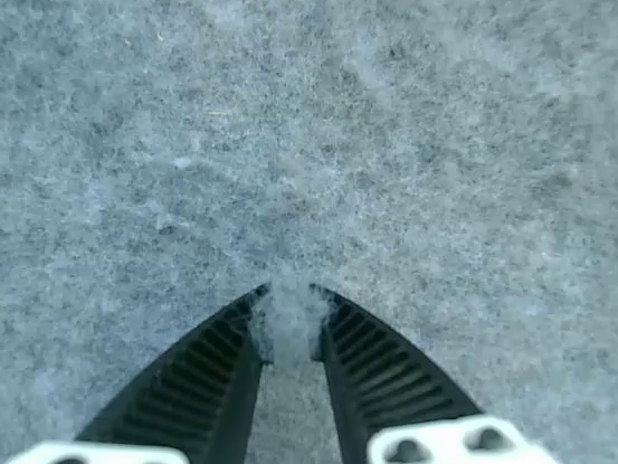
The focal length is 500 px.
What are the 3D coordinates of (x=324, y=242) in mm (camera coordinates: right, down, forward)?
(4, 3, 131)

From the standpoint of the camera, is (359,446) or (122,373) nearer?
(359,446)

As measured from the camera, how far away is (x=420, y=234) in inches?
5.12

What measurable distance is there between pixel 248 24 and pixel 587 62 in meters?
0.09

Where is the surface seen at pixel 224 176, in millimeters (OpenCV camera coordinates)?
(-22, -15, 133)

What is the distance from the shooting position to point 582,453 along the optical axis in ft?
0.42

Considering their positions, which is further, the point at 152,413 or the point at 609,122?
the point at 609,122

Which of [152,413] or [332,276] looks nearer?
[152,413]

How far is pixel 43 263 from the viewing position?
136 millimetres

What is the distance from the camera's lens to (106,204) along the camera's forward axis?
0.14 meters

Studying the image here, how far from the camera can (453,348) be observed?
12.9 centimetres

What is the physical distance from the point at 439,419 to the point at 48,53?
0.435 ft

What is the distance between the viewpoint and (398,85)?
131 mm

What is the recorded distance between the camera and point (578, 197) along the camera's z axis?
12.8cm

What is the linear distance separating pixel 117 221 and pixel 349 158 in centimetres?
6.4

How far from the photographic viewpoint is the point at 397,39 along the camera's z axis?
13.1 cm

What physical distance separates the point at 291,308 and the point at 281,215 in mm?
24

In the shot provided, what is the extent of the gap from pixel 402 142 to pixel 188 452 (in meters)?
0.09

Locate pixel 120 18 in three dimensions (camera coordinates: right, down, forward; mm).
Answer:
(-51, -58, 135)

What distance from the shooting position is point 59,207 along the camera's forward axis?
0.14m

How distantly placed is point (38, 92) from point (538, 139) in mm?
132
